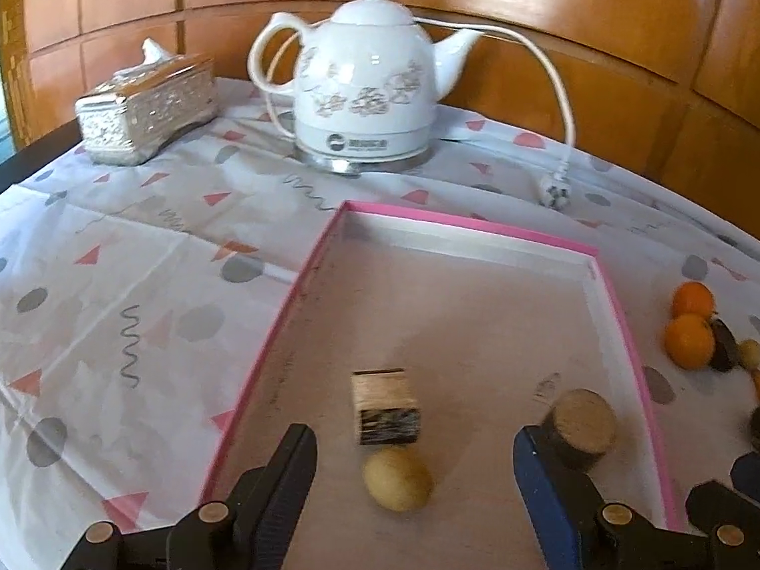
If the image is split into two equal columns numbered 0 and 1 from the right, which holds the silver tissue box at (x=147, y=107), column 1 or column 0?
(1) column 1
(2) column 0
(1) column 1
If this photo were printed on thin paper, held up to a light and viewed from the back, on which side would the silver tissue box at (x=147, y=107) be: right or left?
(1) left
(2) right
(2) right
